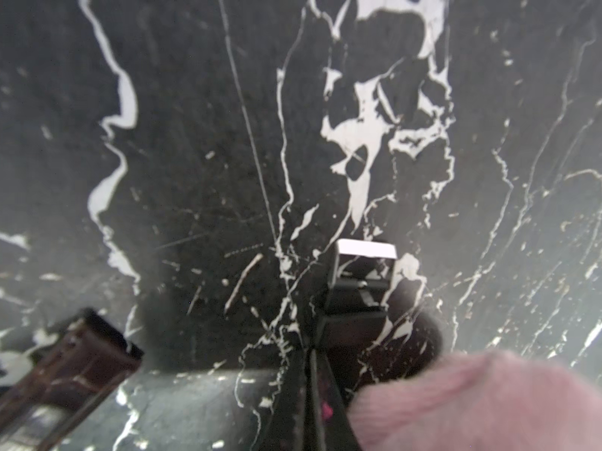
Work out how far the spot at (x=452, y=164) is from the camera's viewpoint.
8.2cm.
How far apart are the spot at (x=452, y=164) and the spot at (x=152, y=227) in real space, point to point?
Roughly 9.1cm.
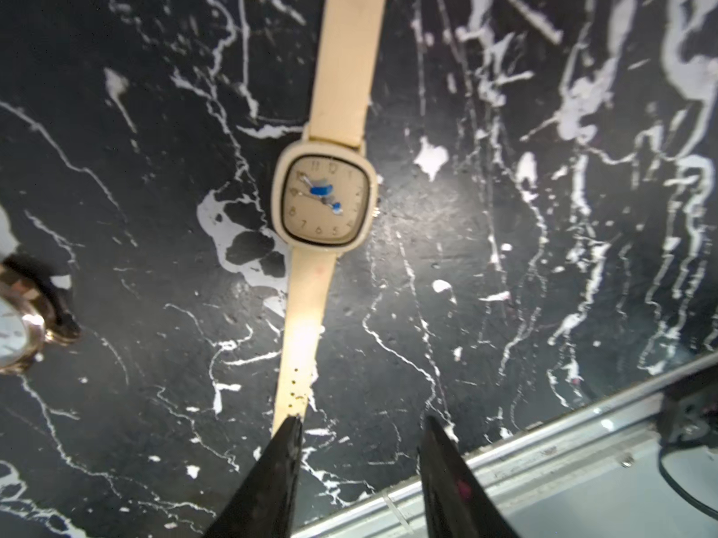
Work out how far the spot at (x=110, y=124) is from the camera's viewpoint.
8.3cm.
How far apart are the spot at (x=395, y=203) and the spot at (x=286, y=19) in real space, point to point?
Roughly 5.8cm.
